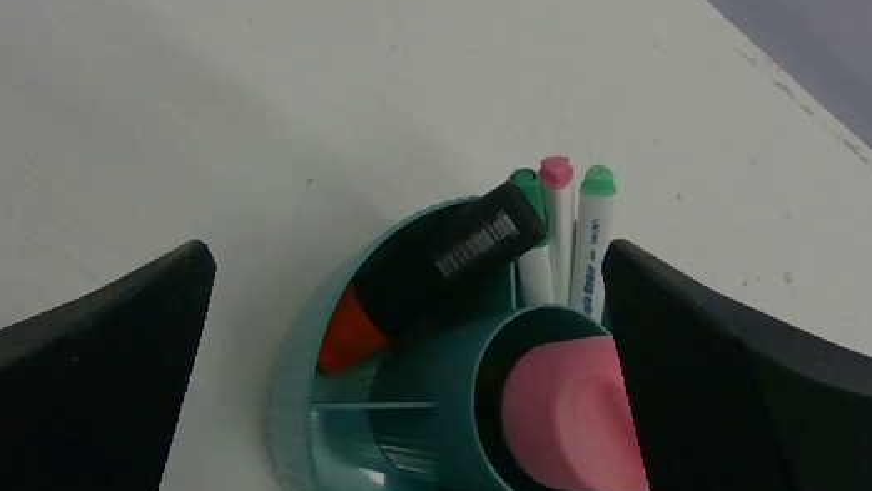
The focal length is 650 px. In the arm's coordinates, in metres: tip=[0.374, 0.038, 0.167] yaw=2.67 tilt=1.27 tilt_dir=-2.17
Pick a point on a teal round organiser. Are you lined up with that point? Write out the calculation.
Teal round organiser: pixel (368, 470)
Going straight down, the gripper lands at: (322, 340)
Error right in the image ≈ 0.040 m
Error up in the image ≈ -0.040 m
Image right, in the arm's axes = (cos(yaw), sin(yaw)) = (cos(2.67), sin(2.67)) = (-0.891, 0.454)
Image up, in the arm's axes = (-sin(yaw), cos(yaw)) = (-0.454, -0.891)
Move = error right * image right + error up * image up = 0.040 * (-0.891, 0.454) + (-0.040) * (-0.454, -0.891) = (-0.017, 0.054) m
Target = tip + move = (0.374, 0.038) + (-0.017, 0.054) = (0.357, 0.092) m
Distance to move = sqrt((-0.017)^2 + 0.054^2) = 0.057 m
Lined up (within 0.02 m)? 0.057 >= 0.02, so no
